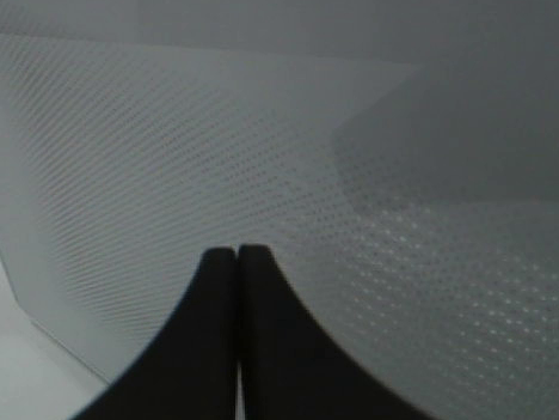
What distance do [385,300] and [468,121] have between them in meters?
0.053

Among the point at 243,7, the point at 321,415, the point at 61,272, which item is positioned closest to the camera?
the point at 321,415

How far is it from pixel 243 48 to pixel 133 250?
102 mm

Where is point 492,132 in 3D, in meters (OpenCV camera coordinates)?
(0.038, -0.014, 0.108)

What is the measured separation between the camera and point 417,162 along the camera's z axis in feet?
0.395

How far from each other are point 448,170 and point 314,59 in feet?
0.114

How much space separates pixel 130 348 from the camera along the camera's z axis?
255mm

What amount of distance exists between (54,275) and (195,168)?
139 mm

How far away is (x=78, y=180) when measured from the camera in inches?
8.10

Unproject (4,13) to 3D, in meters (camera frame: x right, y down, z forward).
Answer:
(-0.086, -0.061, 0.176)

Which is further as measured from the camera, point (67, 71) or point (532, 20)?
point (67, 71)

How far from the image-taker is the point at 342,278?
0.151 meters

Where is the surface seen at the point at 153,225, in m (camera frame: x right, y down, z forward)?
(-0.041, 0.005, 0.190)

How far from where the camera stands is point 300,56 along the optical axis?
123 mm

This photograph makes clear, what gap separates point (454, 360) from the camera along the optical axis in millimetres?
142

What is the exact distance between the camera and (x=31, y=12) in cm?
16.8

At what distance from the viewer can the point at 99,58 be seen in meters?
0.161

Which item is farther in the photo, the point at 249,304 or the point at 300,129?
the point at 300,129

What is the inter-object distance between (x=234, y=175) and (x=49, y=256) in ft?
0.466

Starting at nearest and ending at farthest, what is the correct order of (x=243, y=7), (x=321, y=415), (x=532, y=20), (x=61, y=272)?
(x=321, y=415), (x=532, y=20), (x=243, y=7), (x=61, y=272)

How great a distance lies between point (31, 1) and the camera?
0.541 feet

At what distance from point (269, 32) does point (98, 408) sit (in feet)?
0.278

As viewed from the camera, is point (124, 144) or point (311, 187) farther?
point (124, 144)
